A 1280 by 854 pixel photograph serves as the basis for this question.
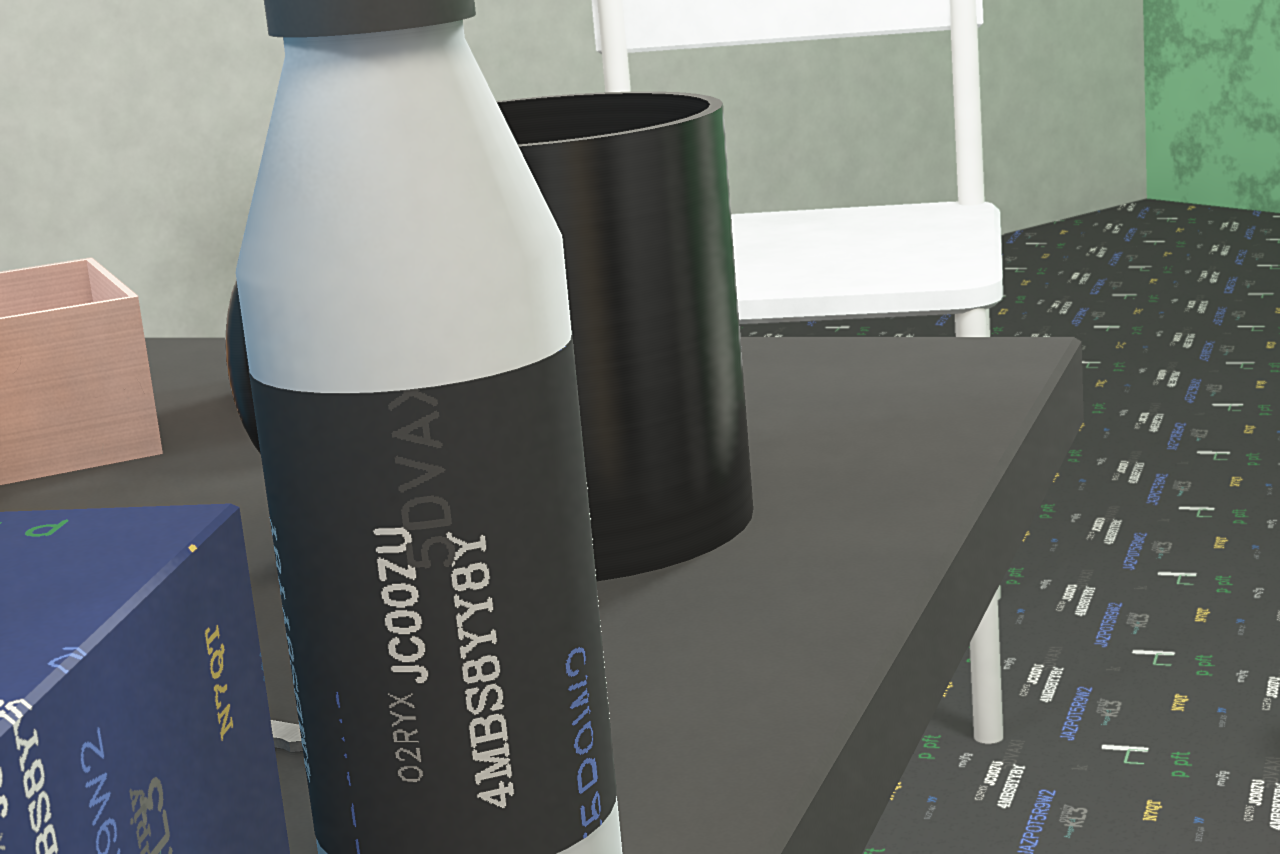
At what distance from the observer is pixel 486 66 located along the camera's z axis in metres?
3.60

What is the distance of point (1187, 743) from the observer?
6.485 ft

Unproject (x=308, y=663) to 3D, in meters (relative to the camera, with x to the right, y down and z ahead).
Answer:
(-0.050, 0.035, 0.310)

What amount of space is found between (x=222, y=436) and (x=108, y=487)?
0.05m

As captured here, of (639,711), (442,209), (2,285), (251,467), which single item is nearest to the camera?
(442,209)

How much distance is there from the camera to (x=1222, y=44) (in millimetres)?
4390

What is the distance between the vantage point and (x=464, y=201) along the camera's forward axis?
28.9 centimetres

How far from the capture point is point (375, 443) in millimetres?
291

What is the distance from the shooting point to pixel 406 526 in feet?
0.97

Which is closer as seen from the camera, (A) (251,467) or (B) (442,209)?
(B) (442,209)

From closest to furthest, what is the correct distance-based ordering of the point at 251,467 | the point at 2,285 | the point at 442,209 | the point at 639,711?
the point at 442,209 < the point at 639,711 < the point at 251,467 < the point at 2,285

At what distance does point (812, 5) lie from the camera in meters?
2.23

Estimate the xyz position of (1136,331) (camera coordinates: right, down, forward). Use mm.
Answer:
(841, -162, 3509)

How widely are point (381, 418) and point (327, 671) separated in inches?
1.66

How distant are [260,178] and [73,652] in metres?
0.10

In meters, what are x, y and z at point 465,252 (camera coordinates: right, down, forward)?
(-0.024, -0.024, 0.288)

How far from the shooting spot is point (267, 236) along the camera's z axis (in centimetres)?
29.3

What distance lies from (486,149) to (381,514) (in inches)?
2.12

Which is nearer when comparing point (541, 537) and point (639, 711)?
point (541, 537)

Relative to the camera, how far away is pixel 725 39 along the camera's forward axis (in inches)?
88.69

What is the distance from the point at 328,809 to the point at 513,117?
0.832 ft

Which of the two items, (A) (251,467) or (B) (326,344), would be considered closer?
(B) (326,344)
